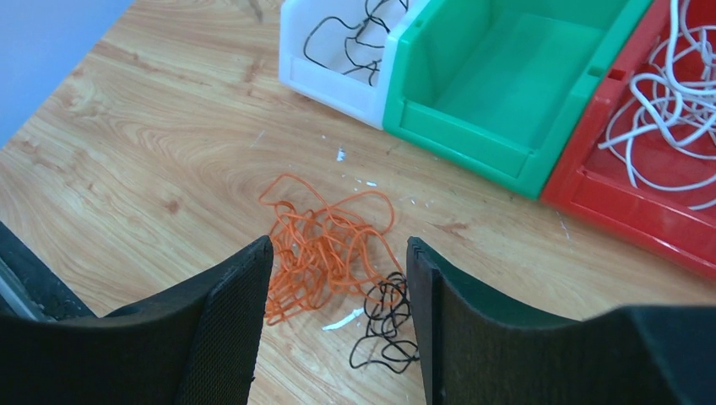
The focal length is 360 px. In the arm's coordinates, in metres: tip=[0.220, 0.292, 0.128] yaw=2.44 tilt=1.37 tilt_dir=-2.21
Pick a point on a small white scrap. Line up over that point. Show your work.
Small white scrap: pixel (356, 312)
Spot straight below the gripper: (396, 305)
Offset right in the image ~ -0.029 m
Offset up in the image ~ -0.003 m
Image right, in the arm's axes = (cos(yaw), sin(yaw)) = (cos(2.44), sin(2.44)) = (-0.764, 0.645)
Image up, in the arm's axes = (-sin(yaw), cos(yaw)) = (-0.645, -0.764)
Move = offset right * image right + offset up * image up = -0.029 * (-0.764, 0.645) + (-0.003) * (-0.645, -0.764) = (0.024, -0.016) m
New position = tip + move = (0.220, 0.292) + (0.024, -0.016) = (0.244, 0.276) m
Length of the move = sqrt(0.024**2 + (-0.016)**2) = 0.029 m
Already lined up (within 0.02 m)? 0.029 >= 0.02, so no
